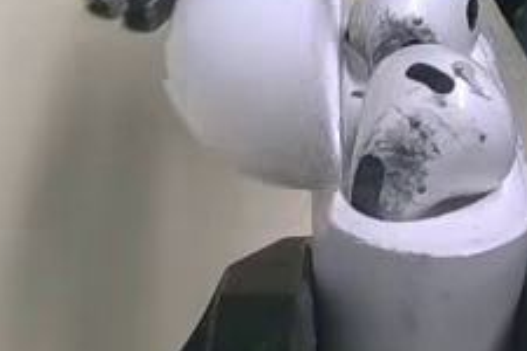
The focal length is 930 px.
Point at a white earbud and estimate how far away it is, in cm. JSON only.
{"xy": [434, 139], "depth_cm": 7.6}
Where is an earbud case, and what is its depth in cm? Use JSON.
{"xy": [418, 296], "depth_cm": 7.6}
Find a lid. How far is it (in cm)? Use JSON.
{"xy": [256, 22], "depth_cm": 7.7}
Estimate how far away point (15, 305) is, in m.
0.21
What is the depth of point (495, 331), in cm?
7.9
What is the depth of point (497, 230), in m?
0.07
